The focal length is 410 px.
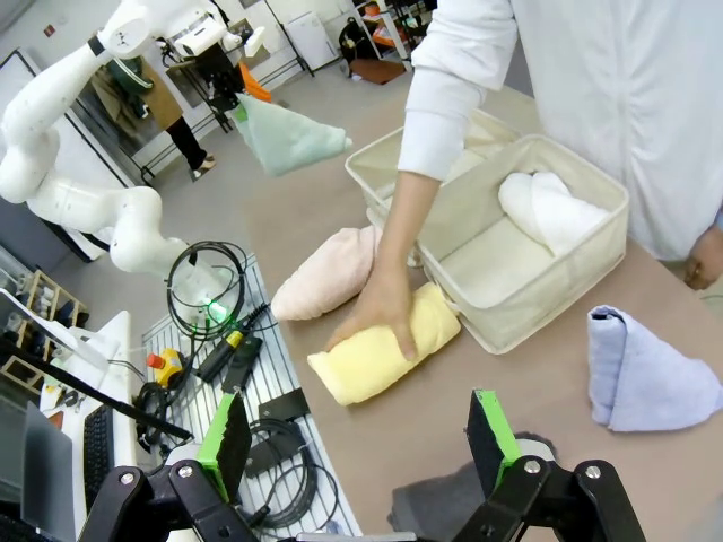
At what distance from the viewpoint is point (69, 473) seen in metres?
0.869

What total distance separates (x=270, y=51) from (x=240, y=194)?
6.478 feet

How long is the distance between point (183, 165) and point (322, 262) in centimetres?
401.3

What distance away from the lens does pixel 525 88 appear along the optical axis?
239.5 centimetres

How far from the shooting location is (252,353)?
0.961 metres

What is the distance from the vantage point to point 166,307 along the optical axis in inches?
103.87

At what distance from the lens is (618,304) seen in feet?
1.719

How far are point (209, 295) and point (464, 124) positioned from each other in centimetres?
77.8

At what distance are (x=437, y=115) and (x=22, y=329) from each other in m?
3.063

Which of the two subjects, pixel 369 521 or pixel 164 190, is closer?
pixel 369 521

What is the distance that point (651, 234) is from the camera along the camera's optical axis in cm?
53.7

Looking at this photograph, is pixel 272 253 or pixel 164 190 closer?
pixel 272 253

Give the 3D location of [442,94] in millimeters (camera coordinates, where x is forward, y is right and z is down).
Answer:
(516, 111, -256)

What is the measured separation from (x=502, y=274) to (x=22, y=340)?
3023 mm

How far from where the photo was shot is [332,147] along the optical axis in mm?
801

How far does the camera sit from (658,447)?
39.4 centimetres

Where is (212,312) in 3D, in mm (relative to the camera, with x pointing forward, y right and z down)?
(1035, -393, 84)

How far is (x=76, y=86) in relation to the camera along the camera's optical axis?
1.844 feet

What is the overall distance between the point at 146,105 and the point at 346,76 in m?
1.940

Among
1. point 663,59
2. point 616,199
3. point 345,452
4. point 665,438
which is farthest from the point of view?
point 345,452

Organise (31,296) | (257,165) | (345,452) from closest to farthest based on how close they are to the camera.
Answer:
(345,452)
(31,296)
(257,165)

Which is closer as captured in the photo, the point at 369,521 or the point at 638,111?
the point at 638,111

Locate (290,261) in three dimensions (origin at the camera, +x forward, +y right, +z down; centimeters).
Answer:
(87.9, -15.3, -4.2)
